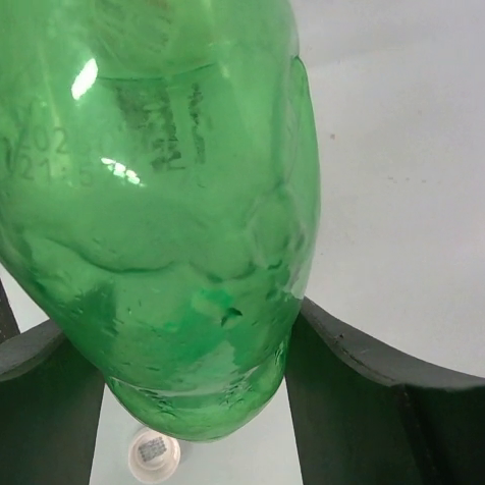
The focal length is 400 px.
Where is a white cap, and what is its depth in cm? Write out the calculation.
Pixel: (154, 455)
Endpoints: (130, 449), (176, 467)
Apparent span = √((176 - 130)² + (467 - 449)²) = 49 px
Actual span ≈ 3.0 cm
Depth = focal length × actual span / apparent span = 400 × 3.0 / 49 = 24.5 cm
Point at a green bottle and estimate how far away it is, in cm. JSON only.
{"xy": [138, 132], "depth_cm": 6.3}
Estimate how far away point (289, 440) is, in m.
0.26
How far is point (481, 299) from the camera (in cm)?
31.5
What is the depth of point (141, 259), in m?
0.07
